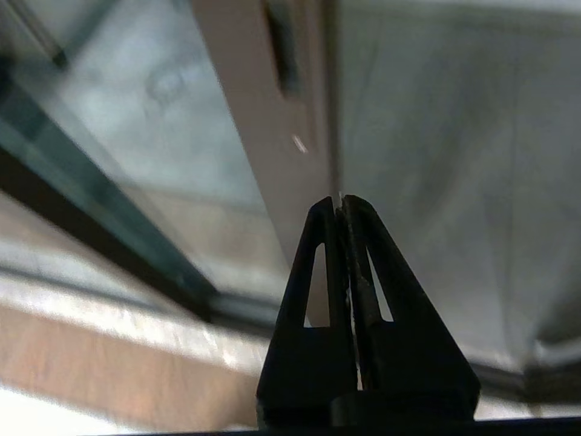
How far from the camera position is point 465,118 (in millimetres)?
1370

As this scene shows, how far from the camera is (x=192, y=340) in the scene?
1.185m

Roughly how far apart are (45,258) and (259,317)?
889mm

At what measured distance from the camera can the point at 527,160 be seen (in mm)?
1264

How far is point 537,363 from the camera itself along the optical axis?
96.8cm

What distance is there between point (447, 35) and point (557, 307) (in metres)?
1.135

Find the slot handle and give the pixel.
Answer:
[282, 51]

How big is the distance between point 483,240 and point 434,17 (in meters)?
1.014

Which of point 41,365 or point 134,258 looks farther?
point 41,365

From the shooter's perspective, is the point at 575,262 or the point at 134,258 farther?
the point at 575,262

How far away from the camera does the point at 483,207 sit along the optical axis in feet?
4.023

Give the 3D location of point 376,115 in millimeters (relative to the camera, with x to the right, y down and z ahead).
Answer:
(324, -385, 1433)

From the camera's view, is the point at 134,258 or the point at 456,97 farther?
the point at 456,97

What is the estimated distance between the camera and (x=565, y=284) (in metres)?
1.089

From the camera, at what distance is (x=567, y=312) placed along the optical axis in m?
1.059

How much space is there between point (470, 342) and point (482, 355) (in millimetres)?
46

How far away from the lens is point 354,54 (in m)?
1.575

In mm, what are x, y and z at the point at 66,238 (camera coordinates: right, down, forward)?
(-360, 33, 626)
